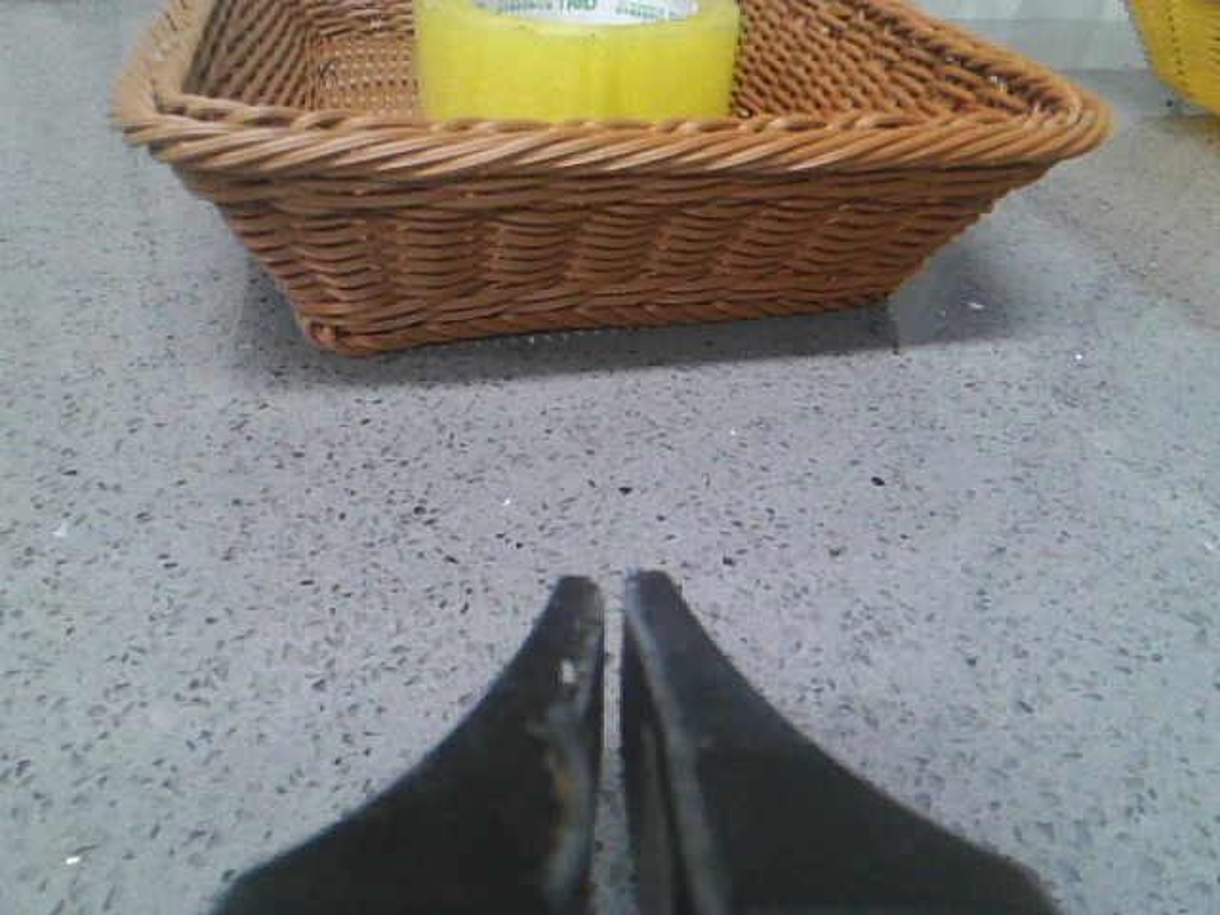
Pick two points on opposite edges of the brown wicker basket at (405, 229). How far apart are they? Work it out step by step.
Physical span ≈ 20.1 cm
Edges: (180, 177), (1039, 177)
Span in pixels = 1039 - 180 = 859 px
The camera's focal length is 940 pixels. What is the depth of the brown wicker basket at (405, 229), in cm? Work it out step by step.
Depth = focal length · physical span / span in pixels = 940 · 20.1 / 859 = 22.0 cm
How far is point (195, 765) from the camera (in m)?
0.15
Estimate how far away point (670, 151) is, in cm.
20.2
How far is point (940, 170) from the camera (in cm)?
22.7
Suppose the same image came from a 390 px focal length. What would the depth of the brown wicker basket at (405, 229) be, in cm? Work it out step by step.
Depth = focal length · physical span / span in pixels = 390 · 20.1 / 859 = 9.1 cm
